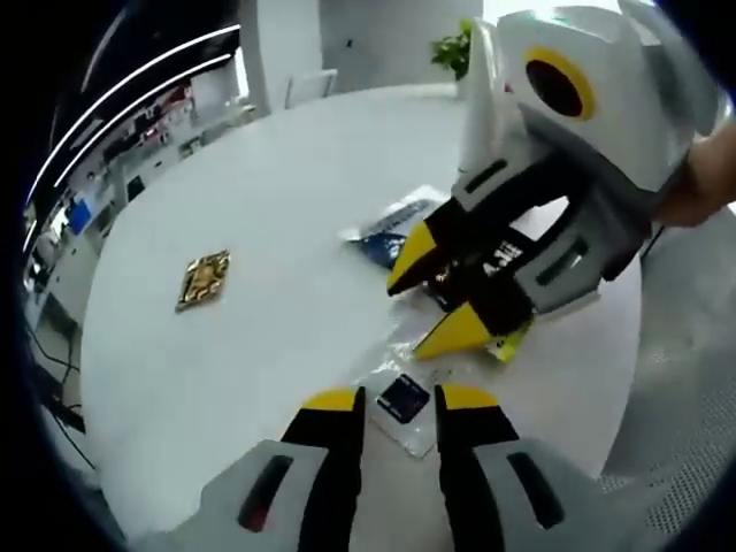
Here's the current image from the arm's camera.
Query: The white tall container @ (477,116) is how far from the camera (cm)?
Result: Roughly 16.4 centimetres.
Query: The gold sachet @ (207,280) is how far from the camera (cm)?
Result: Roughly 18.2 centimetres.
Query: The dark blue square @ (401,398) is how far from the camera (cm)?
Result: Roughly 12.4 centimetres.
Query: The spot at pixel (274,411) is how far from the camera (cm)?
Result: Roughly 11.8 centimetres.
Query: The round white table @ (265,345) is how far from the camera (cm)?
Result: Roughly 14.5 centimetres.
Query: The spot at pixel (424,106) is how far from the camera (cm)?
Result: Roughly 59.1 centimetres.
